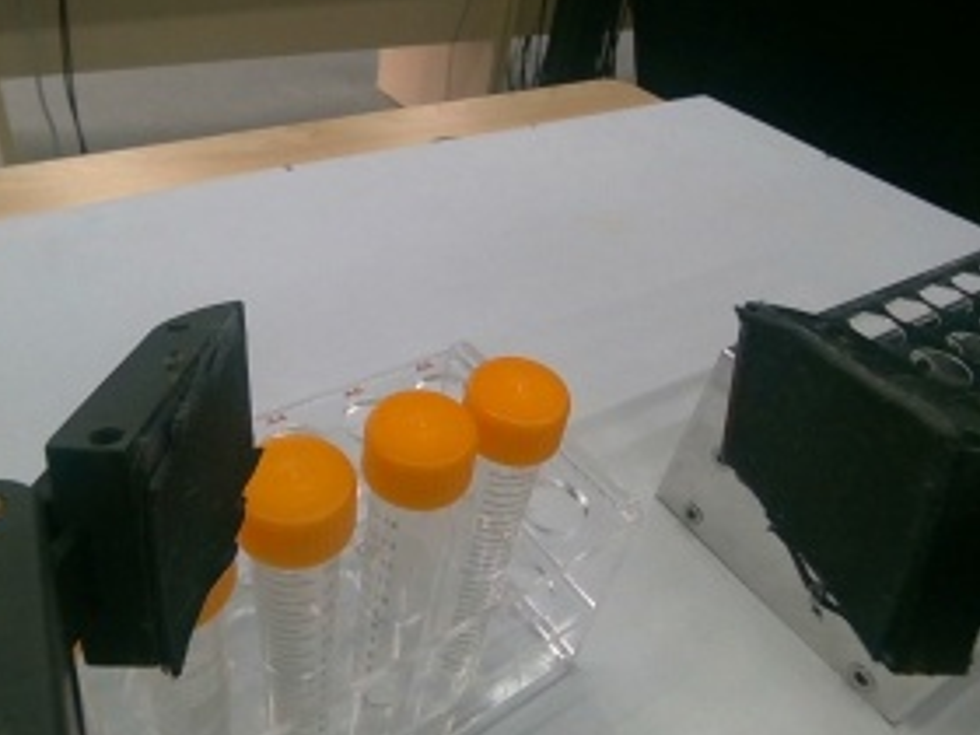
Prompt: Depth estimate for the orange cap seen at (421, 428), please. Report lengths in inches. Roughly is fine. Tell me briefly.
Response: The orange cap seen at (421, 428) appears at a camera distance of 5 inches.

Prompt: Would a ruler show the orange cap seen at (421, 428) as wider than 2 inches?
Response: nope

